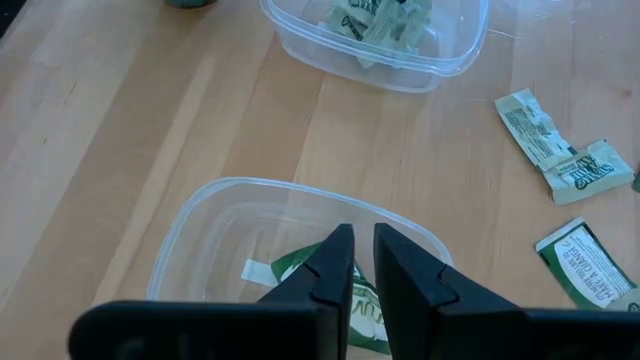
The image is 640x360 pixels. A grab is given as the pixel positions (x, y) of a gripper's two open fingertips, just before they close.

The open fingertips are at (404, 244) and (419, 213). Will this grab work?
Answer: Yes

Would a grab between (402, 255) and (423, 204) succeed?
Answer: Yes

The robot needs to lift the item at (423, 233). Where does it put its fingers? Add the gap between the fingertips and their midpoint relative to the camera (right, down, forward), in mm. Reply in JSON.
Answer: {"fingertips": [[397, 265], [428, 196]], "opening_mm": 50, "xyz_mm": [58, 29, 207]}

